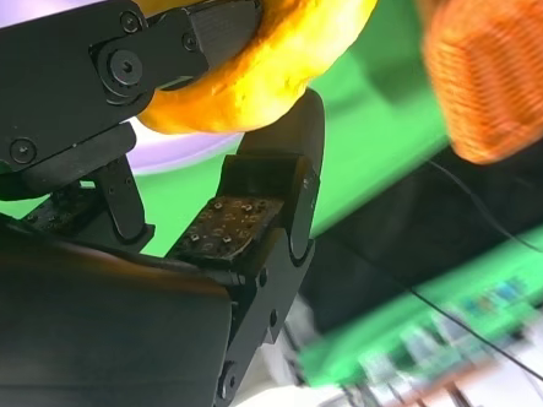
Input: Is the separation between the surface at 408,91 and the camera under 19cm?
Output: No.
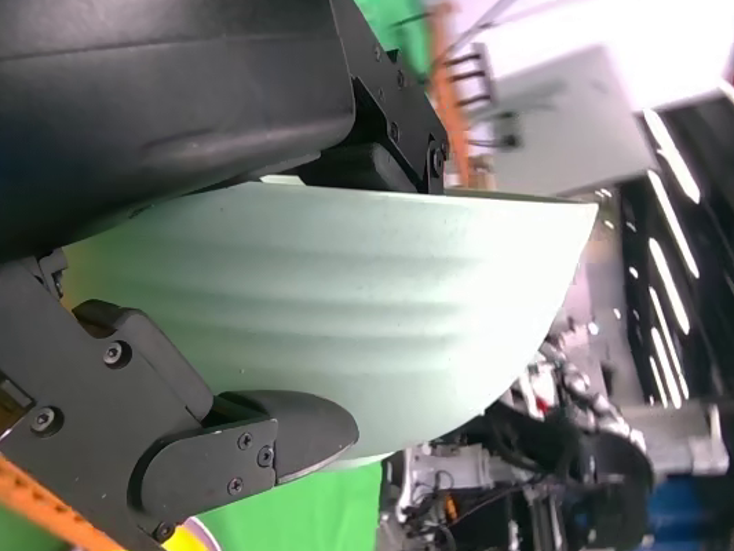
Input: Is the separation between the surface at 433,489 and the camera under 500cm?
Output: Yes.
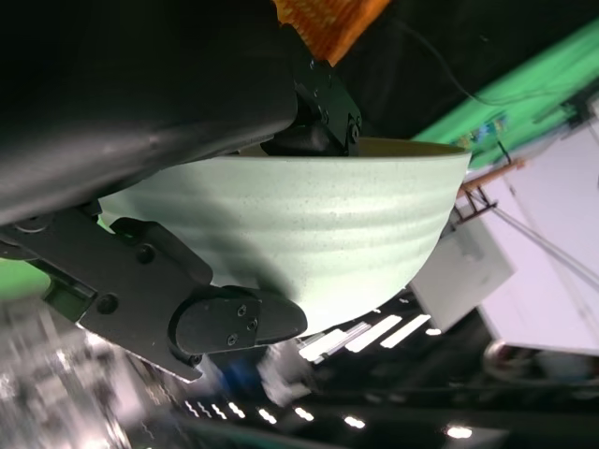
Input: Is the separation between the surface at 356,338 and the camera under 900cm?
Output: Yes.
